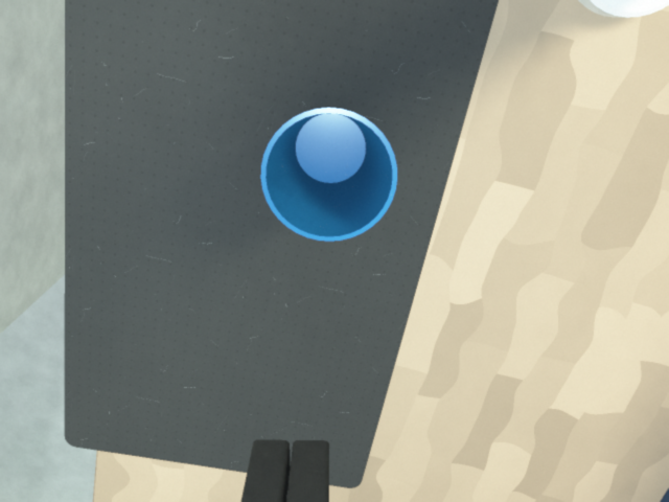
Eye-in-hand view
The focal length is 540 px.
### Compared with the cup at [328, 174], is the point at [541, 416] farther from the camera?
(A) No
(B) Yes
B

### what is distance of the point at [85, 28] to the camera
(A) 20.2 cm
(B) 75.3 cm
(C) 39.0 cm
C

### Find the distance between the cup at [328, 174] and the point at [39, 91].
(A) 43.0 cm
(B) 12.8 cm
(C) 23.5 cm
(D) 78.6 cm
D

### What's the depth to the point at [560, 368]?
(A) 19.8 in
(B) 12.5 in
A

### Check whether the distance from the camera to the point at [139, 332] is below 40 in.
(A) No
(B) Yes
B

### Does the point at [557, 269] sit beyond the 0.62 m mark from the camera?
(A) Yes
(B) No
B

